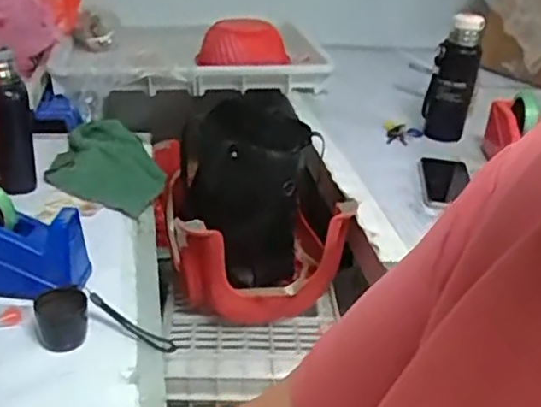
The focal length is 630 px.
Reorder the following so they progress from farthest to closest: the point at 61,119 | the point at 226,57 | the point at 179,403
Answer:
the point at 226,57, the point at 61,119, the point at 179,403

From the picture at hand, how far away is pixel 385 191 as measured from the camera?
1.010m

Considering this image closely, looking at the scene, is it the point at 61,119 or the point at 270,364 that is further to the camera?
the point at 61,119

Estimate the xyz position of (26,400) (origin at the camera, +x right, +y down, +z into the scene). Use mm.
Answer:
(-233, 188, 589)

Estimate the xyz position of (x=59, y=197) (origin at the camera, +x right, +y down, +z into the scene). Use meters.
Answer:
(-0.317, -0.010, 0.936)

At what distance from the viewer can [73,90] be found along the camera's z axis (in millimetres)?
1289

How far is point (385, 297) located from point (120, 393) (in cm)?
39.3

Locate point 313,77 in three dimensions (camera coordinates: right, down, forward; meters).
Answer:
(0.092, -0.273, 1.379)

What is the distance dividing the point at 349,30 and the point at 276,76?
16.43 inches

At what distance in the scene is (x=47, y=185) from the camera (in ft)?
3.110

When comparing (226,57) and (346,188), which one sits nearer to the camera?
(346,188)

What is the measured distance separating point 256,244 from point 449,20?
1093 millimetres

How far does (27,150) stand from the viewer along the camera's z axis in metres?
1.143

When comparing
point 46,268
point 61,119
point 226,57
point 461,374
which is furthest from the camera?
point 226,57

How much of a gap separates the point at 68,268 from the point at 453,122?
796 mm

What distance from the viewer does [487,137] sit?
1.116m

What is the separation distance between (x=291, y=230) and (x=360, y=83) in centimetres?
56.5

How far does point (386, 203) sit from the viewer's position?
0.988 metres

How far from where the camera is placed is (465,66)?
1165 mm

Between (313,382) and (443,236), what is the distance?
0.092m

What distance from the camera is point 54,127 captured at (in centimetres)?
118.6

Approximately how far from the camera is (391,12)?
66.36 inches

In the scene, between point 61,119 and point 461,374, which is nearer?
point 461,374
